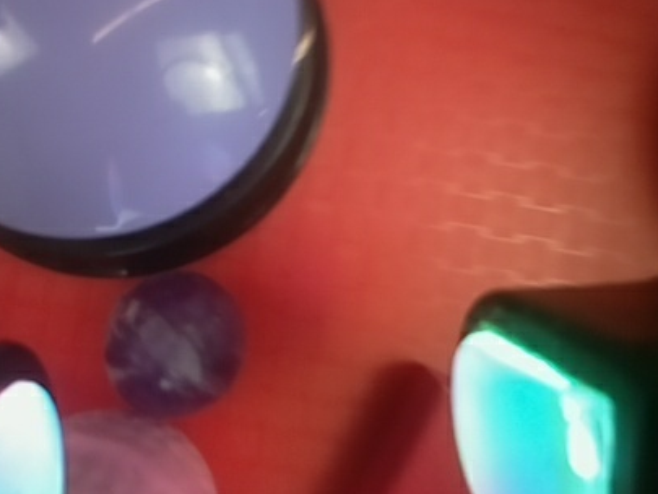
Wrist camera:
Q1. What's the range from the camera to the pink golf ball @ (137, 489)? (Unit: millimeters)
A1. 82 mm

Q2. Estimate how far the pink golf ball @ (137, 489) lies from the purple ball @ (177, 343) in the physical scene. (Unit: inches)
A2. 0.9 in

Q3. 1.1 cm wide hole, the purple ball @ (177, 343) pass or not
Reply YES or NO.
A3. NO

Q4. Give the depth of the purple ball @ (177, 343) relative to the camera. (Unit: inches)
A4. 3.4 in

